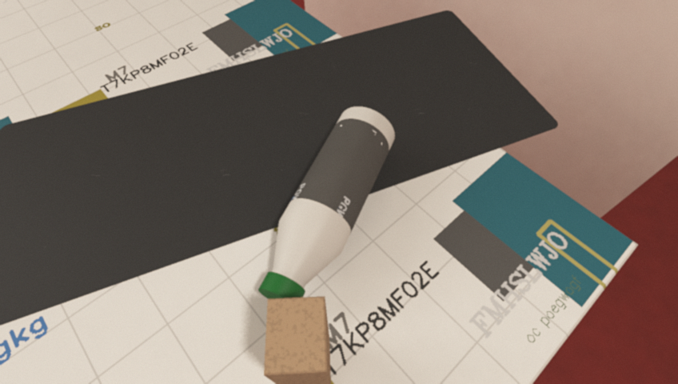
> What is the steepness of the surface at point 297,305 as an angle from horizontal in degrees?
0°.
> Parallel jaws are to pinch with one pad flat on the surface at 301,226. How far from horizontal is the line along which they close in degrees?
67°.
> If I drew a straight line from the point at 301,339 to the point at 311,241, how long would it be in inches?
3.5 in.
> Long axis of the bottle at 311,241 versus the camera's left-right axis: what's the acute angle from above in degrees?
66°.
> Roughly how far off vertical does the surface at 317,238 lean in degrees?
56°.
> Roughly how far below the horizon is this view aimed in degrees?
58°.
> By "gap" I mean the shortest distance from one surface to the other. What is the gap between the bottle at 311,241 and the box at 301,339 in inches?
0.6 in.
